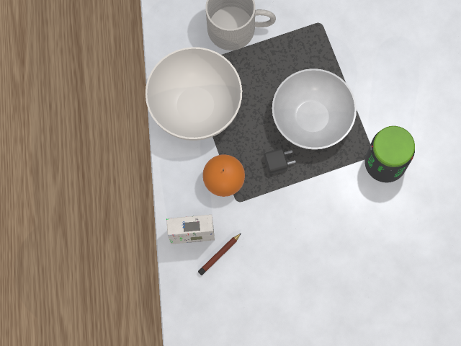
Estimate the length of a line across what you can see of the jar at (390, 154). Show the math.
Real span ≈ 7.2 cm
Edges: (370, 144), (409, 164)
Apparent span = √((409 - 370)² + (164 - 144)²) = 44 px
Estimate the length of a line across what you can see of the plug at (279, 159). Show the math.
Real span ≈ 3.8 cm
Edges: (276, 149), (282, 170)
Apparent span = √((282 - 276)² + (170 - 149)²) = 22 px
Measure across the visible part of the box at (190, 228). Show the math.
Real span ≈ 7.6 cm
Edges: (167, 231), (213, 227)
Apparent span = √((213 - 167)² + (231 - 227)²) = 46 px
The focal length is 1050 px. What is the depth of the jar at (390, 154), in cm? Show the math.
Depth = focal length · real span / apparent span = 1050 · 7.2 / 44 = 171.8 cm
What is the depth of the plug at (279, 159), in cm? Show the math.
Depth = focal length · real span / apparent span = 1050 · 3.8 / 22 = 181.4 cm
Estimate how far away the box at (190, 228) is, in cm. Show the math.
Depth = focal length · real span / apparent span = 1050 · 7.6 / 46 = 173.5 cm
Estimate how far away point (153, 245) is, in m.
2.603
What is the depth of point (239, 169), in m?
1.784
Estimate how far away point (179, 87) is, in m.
1.874
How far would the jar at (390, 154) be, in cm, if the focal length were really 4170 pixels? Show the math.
Depth = focal length · real span / apparent span = 4170 · 7.2 / 44 = 682.4 cm
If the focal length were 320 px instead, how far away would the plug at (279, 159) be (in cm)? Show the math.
Depth = focal length · real span / apparent span = 320 · 3.8 / 22 = 55.3 cm
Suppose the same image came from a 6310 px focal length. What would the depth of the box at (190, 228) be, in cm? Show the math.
Depth = focal length · real span / apparent span = 6310 · 7.6 / 46 = 1042.5 cm
